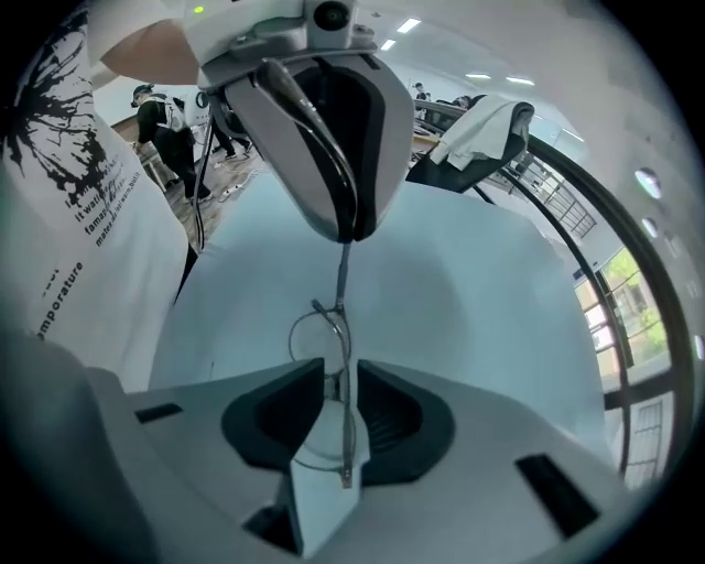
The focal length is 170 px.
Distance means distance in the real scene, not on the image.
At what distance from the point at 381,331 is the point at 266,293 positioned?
0.13 metres

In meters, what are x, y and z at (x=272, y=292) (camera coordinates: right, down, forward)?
(-0.080, 0.013, 0.176)

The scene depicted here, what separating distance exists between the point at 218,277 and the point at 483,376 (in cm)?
33.0

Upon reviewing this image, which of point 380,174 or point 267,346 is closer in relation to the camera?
point 380,174

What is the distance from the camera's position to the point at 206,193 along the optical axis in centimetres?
142.1

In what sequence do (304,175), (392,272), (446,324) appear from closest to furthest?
(304,175) < (446,324) < (392,272)

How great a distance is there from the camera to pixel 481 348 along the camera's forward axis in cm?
15.0

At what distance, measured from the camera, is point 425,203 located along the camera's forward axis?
29.2 cm

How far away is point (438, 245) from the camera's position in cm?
23.1

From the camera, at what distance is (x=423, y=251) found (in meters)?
0.22

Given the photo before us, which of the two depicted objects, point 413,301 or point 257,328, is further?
point 413,301

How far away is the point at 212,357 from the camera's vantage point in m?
0.13

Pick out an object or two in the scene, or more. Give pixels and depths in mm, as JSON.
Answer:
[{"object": "lens", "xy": [294, 338], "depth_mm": 152}]

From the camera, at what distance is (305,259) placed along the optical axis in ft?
0.66

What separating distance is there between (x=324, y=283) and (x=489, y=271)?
25.2cm

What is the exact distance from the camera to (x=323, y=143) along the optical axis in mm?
59

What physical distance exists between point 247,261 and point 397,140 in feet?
0.67

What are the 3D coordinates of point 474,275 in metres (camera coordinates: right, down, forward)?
(0.187, -0.007, 0.204)
